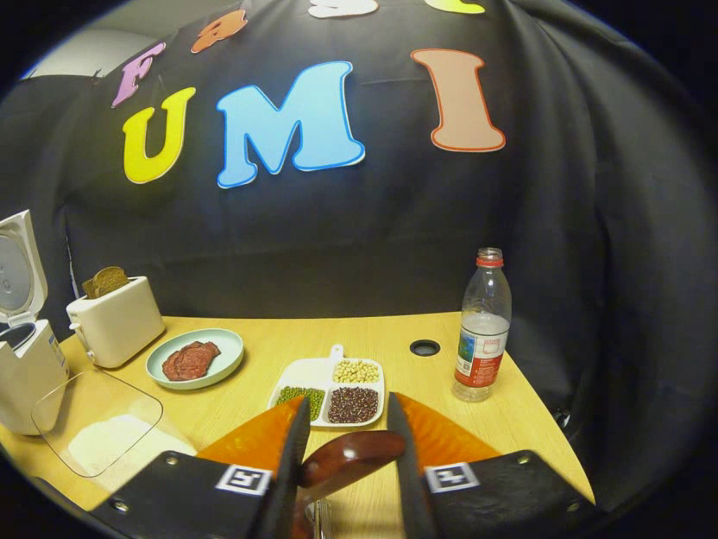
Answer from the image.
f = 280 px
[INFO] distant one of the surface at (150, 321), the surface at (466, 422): The surface at (150, 321)
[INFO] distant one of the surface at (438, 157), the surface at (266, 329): The surface at (266, 329)
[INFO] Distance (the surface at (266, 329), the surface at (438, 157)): 545 millimeters
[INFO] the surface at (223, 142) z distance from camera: 528 millimeters
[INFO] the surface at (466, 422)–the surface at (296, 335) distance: 387 millimeters
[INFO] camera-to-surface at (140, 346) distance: 463 millimeters
